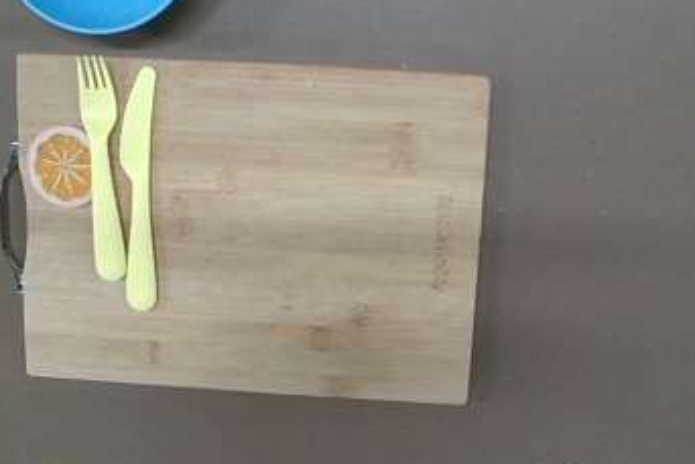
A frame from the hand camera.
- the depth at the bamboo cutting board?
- 21.7 inches
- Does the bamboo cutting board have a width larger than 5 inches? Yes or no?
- yes
